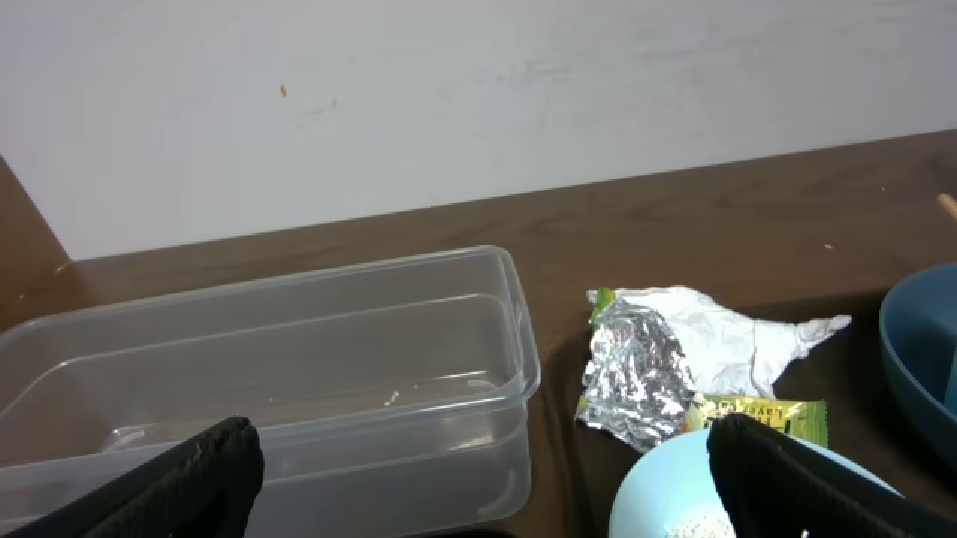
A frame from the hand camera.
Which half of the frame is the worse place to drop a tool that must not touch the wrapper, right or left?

right

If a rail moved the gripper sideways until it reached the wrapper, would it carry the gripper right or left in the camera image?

right

